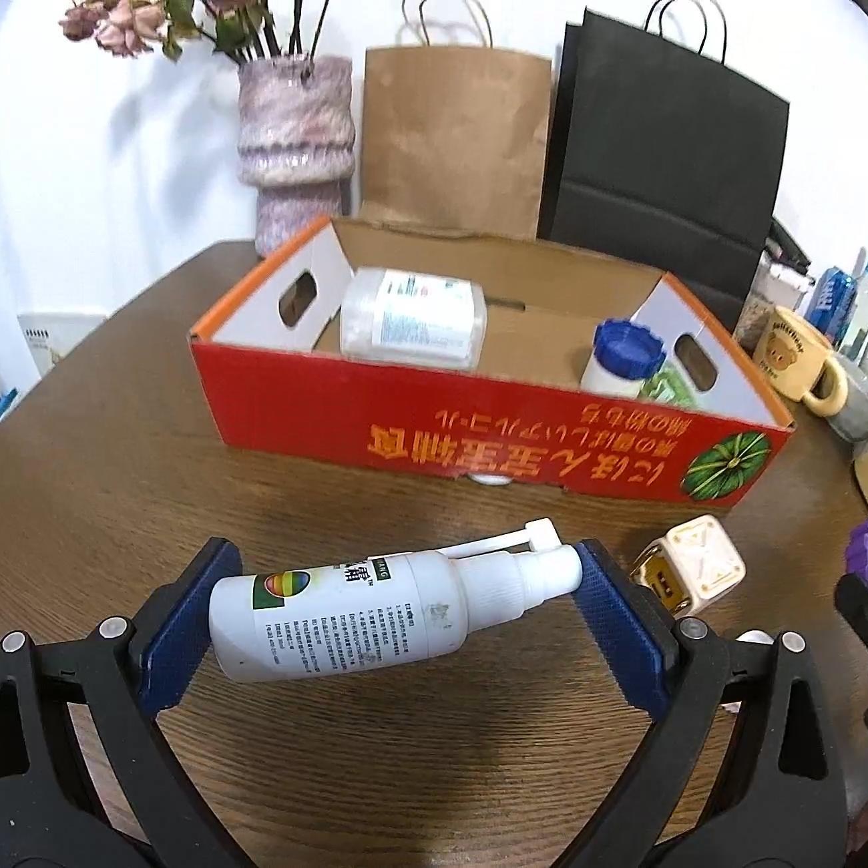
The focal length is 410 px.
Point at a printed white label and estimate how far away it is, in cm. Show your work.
Location: (425, 314)
Opposite edges: (374, 307), (473, 321)
Span in pixels = √((473 - 374)² + (321 - 307)²) = 100 px
True span ≈ 5.6 cm
Depth = focal length · true span / span in pixels = 410 · 5.6 / 100 = 23.0 cm
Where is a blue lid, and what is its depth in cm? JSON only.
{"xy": [629, 350], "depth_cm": 24.5}
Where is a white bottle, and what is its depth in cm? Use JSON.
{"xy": [388, 610], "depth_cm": 8.3}
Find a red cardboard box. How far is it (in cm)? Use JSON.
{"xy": [280, 390], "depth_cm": 18.0}
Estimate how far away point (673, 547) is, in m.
0.144
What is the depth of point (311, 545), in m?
0.177
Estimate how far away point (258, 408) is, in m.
0.191
